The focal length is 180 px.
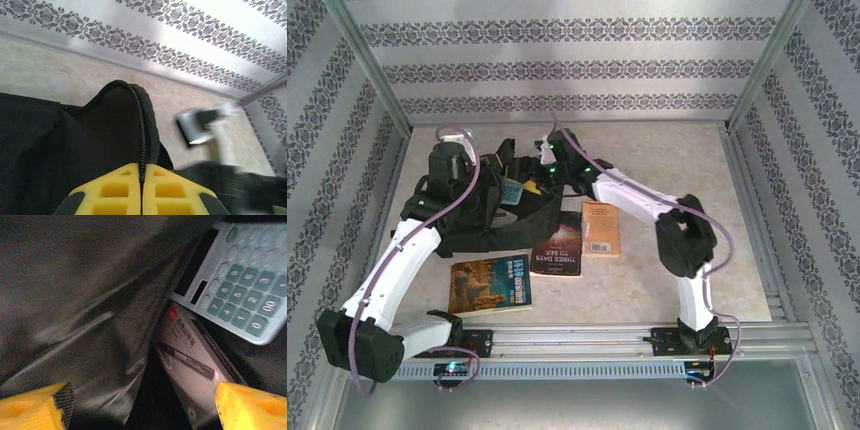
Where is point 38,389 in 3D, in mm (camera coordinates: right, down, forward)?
(-49, 31, 82)

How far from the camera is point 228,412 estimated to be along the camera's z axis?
0.082 metres

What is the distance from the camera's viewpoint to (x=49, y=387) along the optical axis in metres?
0.084

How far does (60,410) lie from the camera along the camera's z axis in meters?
0.081

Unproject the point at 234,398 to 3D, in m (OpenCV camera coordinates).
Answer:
(0.040, 0.032, 0.076)

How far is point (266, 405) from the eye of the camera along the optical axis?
0.071 m

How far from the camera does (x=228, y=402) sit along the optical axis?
81mm

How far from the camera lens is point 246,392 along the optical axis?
78 millimetres

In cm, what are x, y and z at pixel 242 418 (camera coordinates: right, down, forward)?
(4.0, 3.8, 7.0)

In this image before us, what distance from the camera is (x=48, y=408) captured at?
0.235ft

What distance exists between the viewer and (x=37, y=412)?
6.5 centimetres

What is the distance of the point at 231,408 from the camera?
7.9cm
